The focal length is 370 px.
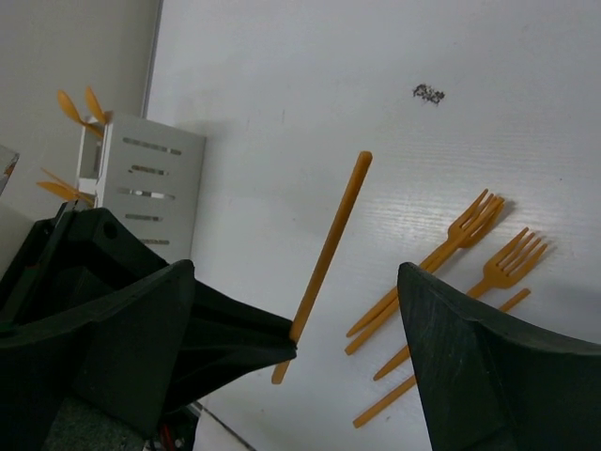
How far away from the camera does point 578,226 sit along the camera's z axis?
231 millimetres

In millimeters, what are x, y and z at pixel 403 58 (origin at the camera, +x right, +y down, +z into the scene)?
(84, -146, 326)

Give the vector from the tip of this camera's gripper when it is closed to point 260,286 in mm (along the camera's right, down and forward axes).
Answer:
(-50, 54, 277)

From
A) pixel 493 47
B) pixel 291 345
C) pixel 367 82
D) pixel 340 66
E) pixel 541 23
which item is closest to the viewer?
pixel 291 345

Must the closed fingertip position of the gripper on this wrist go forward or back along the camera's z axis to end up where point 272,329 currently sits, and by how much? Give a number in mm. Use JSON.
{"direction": "forward", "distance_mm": 48}

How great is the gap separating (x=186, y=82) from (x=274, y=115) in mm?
237

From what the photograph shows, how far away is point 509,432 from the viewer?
69mm

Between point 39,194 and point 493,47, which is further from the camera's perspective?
point 39,194

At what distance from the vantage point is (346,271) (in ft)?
1.141

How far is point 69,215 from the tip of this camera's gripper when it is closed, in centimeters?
9.7

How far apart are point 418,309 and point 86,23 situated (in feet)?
2.642

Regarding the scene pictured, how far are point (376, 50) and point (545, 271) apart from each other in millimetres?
241

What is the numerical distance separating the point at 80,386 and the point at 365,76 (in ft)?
1.122

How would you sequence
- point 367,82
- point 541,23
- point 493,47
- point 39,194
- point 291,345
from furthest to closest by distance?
point 39,194 → point 367,82 → point 493,47 → point 541,23 → point 291,345

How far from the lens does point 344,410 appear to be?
0.336 m

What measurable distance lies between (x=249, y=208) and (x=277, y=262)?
0.276 feet

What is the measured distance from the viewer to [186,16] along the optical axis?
0.606 meters

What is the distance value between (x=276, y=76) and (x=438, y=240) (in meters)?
0.278

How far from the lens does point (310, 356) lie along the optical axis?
14.47 inches

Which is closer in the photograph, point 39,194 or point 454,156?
point 454,156

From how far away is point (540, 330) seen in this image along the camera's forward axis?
8.0 centimetres

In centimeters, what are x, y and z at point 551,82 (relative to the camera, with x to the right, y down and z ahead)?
(16.5, -9.6, 24.8)

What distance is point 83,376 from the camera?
0.252 ft

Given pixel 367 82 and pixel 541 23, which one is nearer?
pixel 541 23

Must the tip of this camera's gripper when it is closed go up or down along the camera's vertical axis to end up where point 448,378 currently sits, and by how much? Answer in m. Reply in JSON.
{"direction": "down", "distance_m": 0.021}

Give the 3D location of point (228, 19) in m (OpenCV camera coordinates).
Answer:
(-0.114, -0.290, 0.521)

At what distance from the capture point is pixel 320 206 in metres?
0.376
